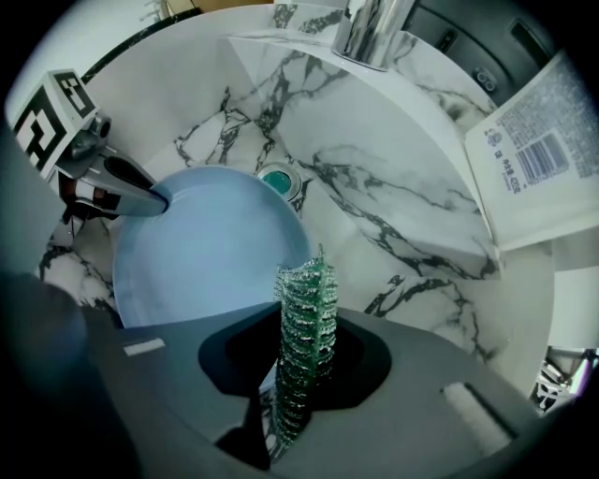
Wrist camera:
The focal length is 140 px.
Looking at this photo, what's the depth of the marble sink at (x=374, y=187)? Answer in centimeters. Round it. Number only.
11
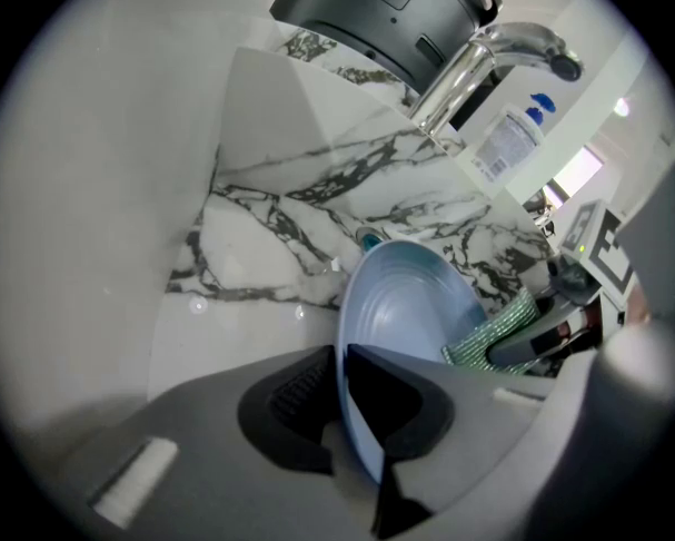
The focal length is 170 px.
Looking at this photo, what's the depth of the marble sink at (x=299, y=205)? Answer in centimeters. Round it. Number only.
18
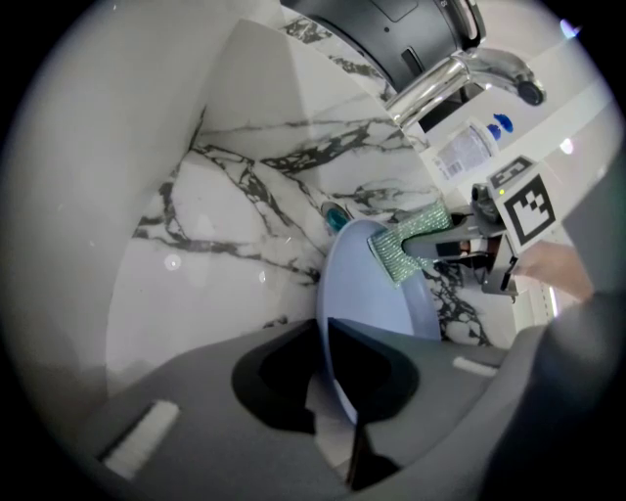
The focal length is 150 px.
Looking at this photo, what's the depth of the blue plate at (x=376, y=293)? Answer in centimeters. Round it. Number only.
16
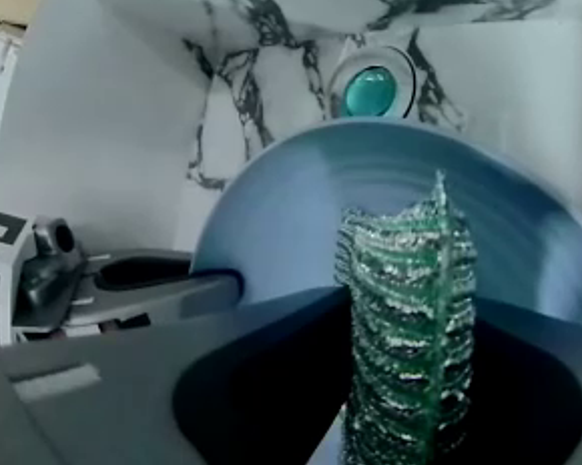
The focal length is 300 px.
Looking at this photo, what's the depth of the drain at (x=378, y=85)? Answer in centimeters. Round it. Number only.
15
